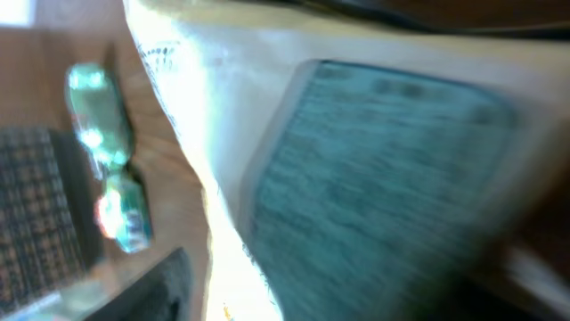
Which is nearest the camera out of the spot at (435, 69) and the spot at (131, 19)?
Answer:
the spot at (435, 69)
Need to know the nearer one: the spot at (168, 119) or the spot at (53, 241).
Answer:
the spot at (168, 119)
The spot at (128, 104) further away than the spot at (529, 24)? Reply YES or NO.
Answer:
YES
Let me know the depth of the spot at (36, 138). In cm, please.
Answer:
57 cm
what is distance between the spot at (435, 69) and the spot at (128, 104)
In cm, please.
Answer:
30 cm
